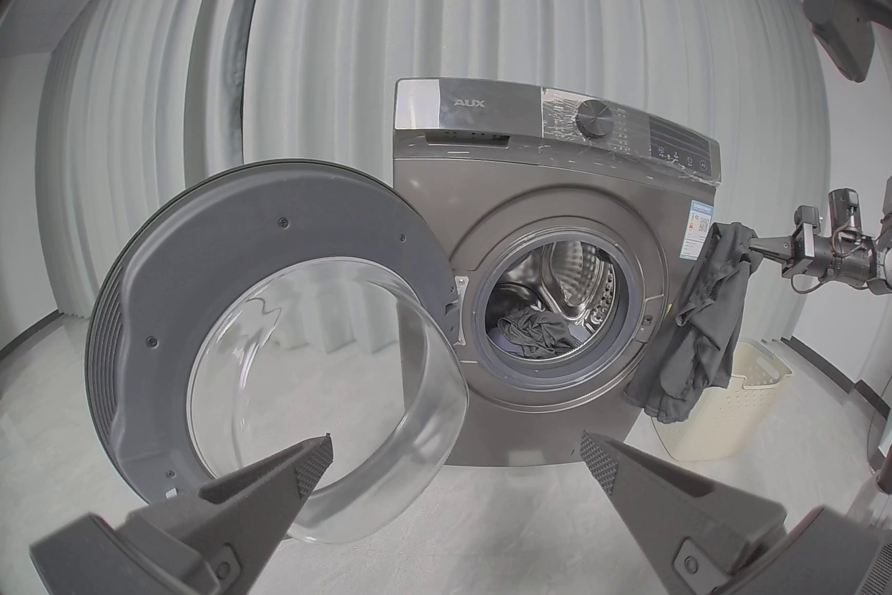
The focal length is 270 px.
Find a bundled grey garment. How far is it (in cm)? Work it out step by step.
Pixel: (541, 334)
Endpoints: (513, 344), (565, 320)
Span in pixels = √((565 - 513)² + (344 - 320)²) = 57 px
True span ≈ 14.5 cm
Distance from the camera = focal length · true span / span in pixels = 270 · 14.5 / 57 = 68.7 cm
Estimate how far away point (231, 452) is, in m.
0.17
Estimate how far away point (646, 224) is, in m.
0.40
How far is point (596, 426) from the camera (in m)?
0.59
